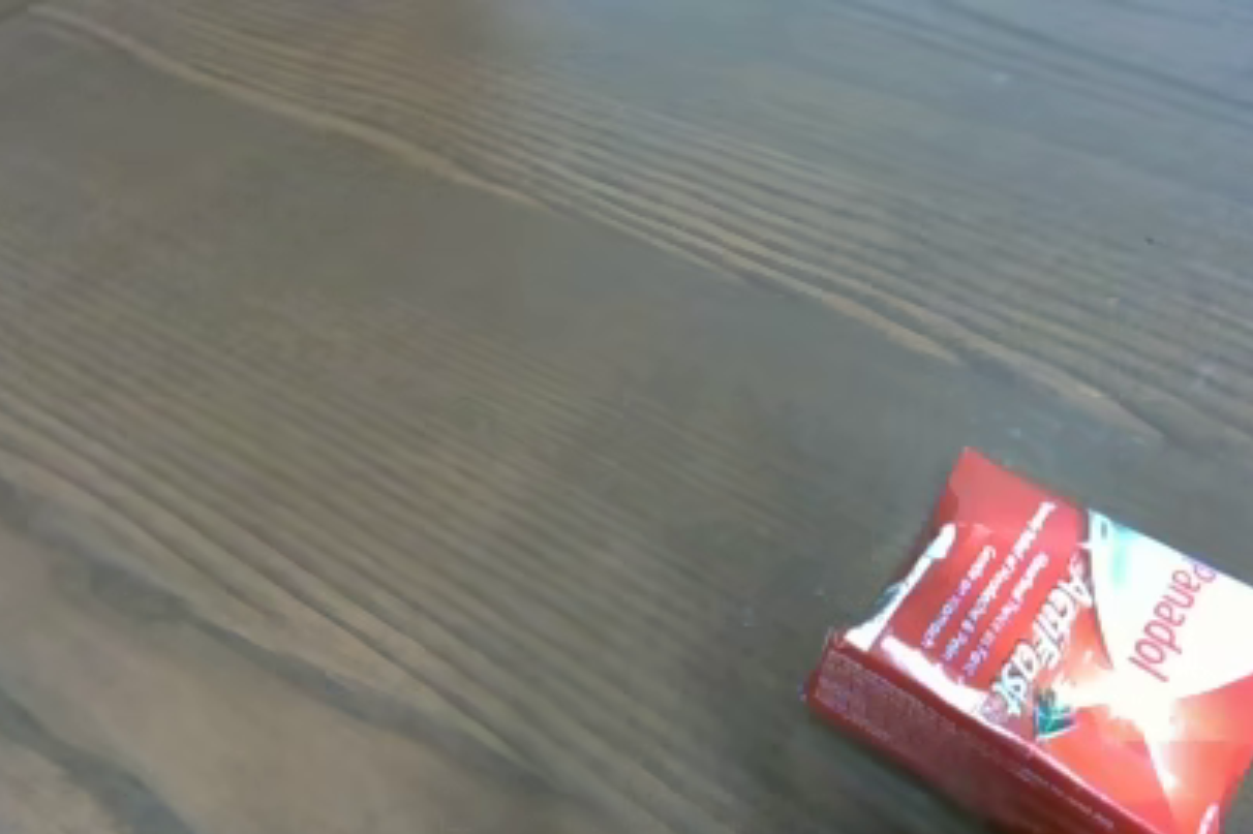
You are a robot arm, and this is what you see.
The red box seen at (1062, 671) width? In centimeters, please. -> 7.6
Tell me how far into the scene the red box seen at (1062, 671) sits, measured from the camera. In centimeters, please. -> 20.3
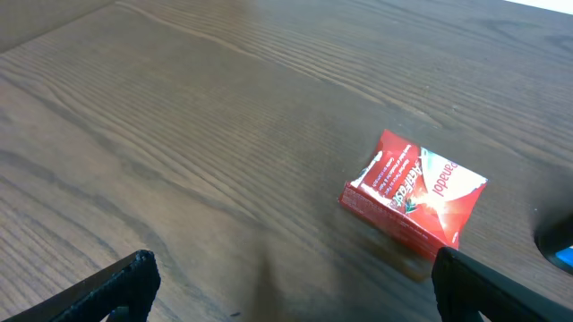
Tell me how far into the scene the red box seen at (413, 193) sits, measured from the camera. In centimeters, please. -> 20.3
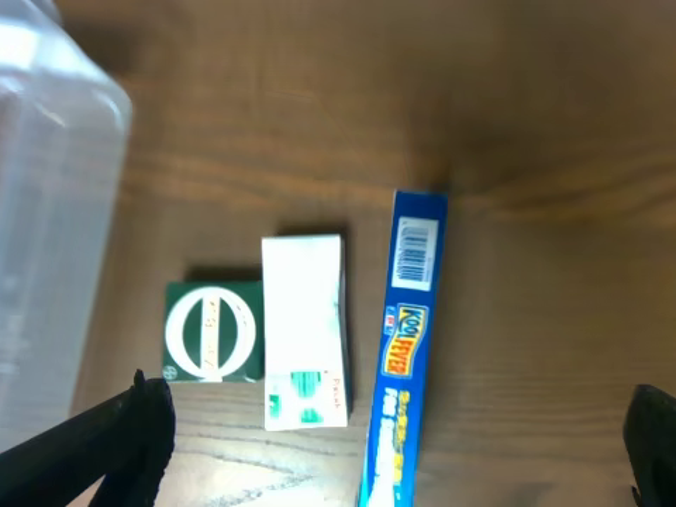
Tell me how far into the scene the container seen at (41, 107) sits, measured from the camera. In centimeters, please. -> 32.8
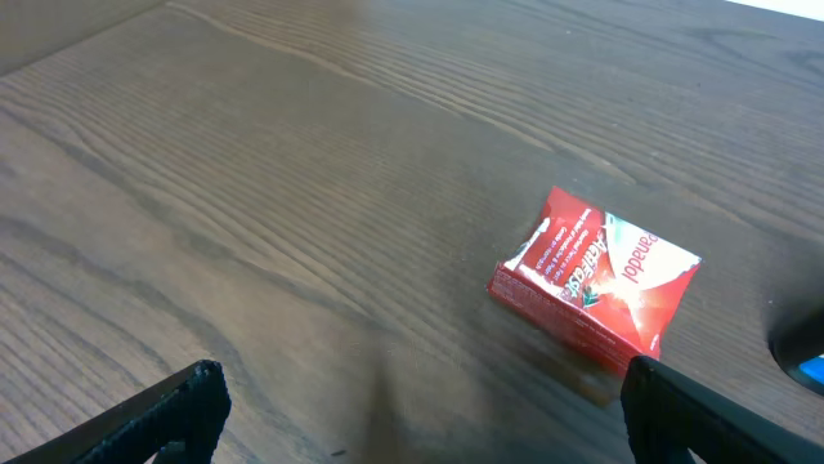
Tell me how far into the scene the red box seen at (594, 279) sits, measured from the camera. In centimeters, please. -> 20.3
